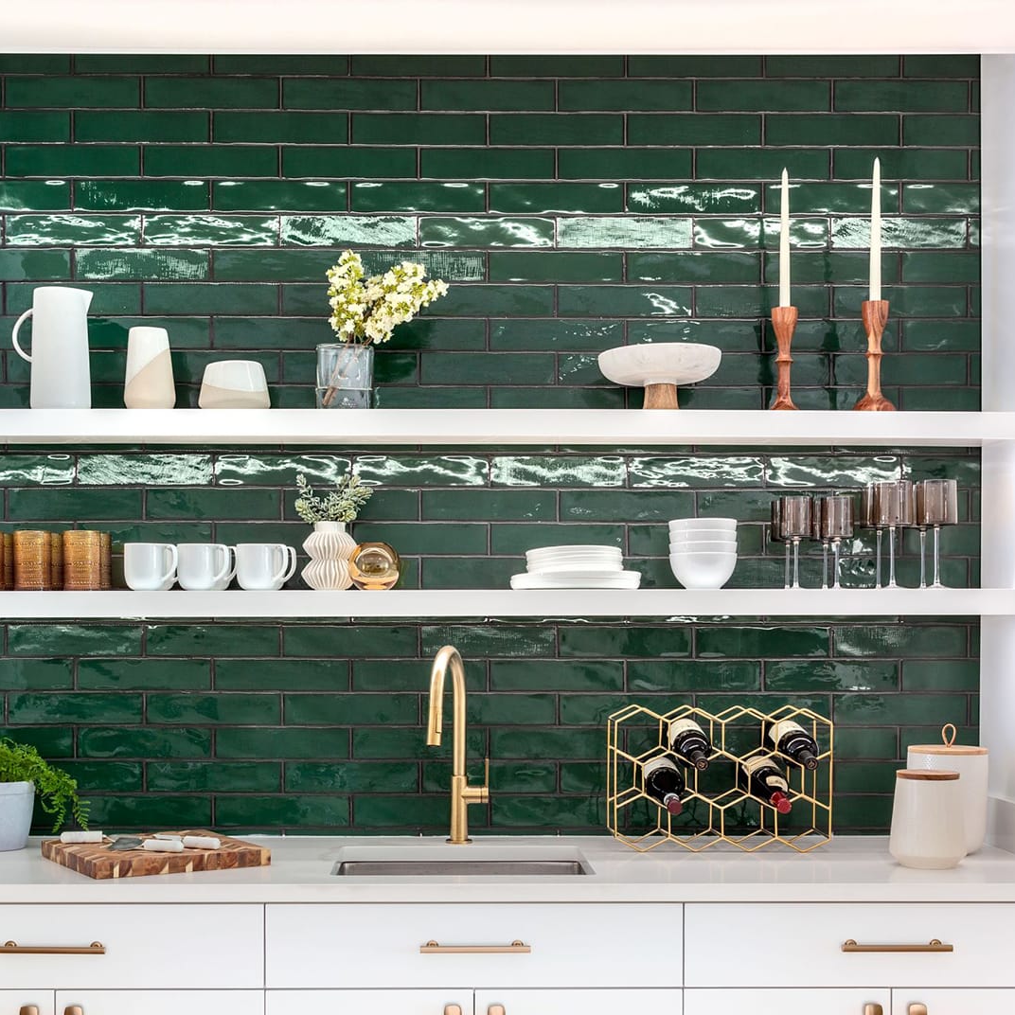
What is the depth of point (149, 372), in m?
3.006
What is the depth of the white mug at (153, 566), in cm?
290.6
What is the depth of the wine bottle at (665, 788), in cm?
293.8
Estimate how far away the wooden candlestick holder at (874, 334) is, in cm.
303.5
